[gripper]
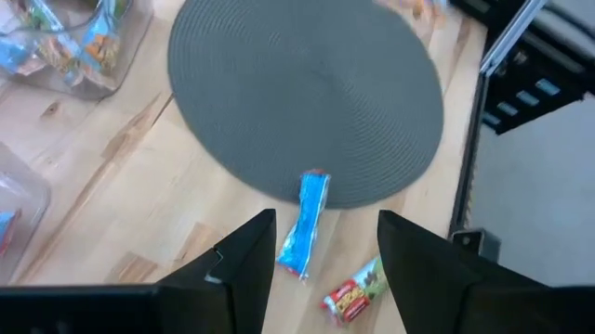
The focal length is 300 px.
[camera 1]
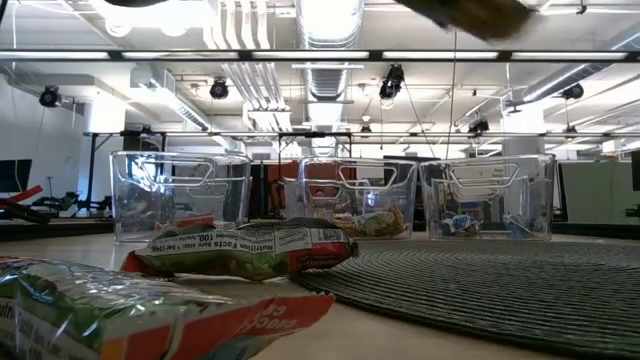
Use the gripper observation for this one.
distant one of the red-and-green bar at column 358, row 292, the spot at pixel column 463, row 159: The spot at pixel column 463, row 159
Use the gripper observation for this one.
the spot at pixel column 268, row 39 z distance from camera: 38.4 cm
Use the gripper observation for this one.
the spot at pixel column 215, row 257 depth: 6.9 cm
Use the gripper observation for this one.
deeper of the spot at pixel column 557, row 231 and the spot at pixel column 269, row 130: The spot at pixel column 557, row 231
